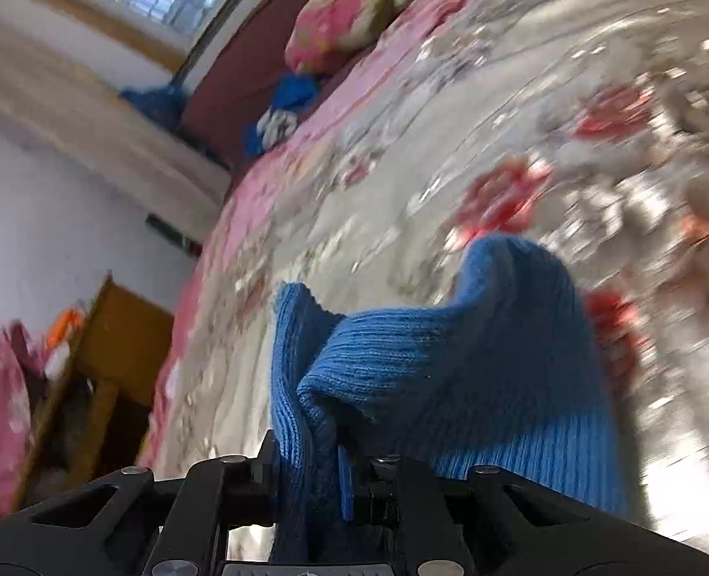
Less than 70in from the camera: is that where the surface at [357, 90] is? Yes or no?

Yes

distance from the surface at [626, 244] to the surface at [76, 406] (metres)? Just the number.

1.380

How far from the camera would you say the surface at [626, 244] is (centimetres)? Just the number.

24.2

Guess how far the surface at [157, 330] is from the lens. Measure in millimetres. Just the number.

1445

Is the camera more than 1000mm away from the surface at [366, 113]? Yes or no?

No

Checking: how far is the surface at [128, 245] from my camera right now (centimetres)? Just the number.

217.6

